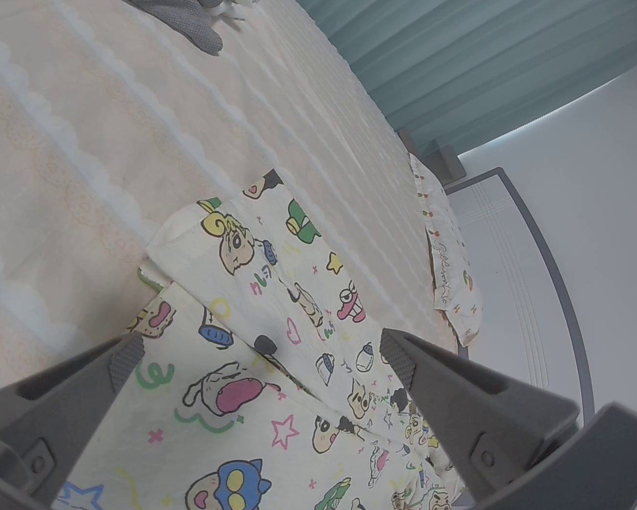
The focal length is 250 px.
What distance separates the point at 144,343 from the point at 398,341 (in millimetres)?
108

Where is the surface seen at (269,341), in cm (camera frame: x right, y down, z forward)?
(-2.8, 5.4, 15.3)

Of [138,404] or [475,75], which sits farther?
[475,75]

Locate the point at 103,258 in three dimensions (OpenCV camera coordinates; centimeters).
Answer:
(-11.2, 0.6, 10.4)

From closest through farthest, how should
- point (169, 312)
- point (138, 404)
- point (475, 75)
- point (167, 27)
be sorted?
point (138, 404), point (169, 312), point (167, 27), point (475, 75)

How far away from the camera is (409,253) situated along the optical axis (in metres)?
0.612

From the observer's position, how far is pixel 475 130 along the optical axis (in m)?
1.439

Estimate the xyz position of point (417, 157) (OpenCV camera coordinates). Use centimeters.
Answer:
(65.8, -59.7, 153.6)

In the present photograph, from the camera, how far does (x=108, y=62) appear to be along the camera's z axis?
0.111m

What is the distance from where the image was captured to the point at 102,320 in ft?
0.323

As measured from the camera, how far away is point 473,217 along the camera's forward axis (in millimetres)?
1238

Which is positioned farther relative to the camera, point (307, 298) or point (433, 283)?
point (433, 283)

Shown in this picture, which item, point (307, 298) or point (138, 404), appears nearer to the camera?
point (138, 404)

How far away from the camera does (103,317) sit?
3.89 inches

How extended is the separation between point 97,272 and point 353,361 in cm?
25.1

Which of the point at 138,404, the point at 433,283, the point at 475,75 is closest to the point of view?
the point at 138,404

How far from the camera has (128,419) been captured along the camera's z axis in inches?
3.18

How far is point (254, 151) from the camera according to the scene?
22.7 cm

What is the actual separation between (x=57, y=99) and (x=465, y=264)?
977 millimetres

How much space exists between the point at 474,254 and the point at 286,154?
1149mm

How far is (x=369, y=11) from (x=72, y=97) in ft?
4.797

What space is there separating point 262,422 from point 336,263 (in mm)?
163

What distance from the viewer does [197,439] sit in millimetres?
107
